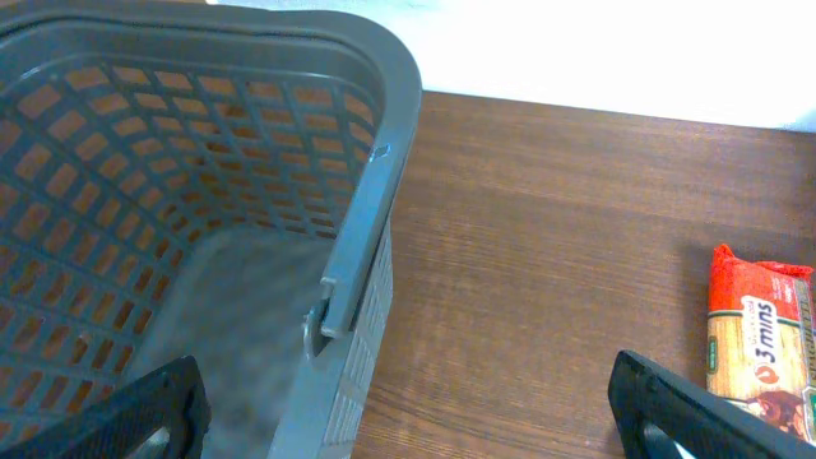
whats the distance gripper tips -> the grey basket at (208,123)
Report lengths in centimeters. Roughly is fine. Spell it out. thirty-one centimetres
